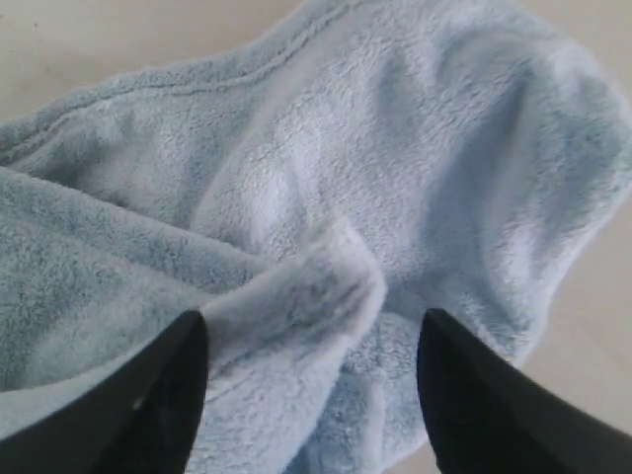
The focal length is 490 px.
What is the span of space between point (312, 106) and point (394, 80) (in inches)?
1.43

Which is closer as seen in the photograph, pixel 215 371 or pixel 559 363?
pixel 215 371

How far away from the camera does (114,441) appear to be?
0.07 metres

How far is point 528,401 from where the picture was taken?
78mm

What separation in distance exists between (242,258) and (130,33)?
0.15 metres

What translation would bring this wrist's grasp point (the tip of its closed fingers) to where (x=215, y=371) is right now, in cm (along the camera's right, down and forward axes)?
(-2.6, 1.0, 1.3)

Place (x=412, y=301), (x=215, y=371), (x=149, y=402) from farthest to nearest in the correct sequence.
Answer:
(x=412, y=301) → (x=215, y=371) → (x=149, y=402)

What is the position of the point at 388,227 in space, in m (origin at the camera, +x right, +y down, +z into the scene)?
(0.031, 0.005, 0.205)

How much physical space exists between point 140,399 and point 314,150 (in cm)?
14.4

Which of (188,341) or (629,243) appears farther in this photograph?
(629,243)

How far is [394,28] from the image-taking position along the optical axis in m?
0.20

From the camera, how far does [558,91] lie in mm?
189

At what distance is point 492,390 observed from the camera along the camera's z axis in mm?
81

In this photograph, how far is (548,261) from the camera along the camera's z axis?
0.18 m

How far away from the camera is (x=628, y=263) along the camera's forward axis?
206mm

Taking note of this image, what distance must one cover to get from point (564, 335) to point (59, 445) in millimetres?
198

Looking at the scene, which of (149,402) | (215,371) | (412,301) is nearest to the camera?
(149,402)

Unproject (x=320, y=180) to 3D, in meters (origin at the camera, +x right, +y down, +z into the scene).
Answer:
(0.003, -0.016, 0.209)

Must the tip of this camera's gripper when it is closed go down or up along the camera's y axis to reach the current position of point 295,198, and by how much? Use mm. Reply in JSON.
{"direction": "up", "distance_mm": 39}

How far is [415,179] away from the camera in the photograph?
204mm

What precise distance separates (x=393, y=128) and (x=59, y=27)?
193 mm

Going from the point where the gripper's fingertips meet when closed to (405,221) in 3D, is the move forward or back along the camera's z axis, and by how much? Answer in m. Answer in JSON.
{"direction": "forward", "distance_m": 0.085}

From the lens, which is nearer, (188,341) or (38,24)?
(188,341)

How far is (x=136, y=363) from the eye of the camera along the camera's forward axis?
3.53 inches

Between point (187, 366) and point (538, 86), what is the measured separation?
0.17 metres

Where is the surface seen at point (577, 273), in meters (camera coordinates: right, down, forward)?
(0.111, 0.024, 0.208)

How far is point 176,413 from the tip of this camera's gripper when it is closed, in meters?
0.04
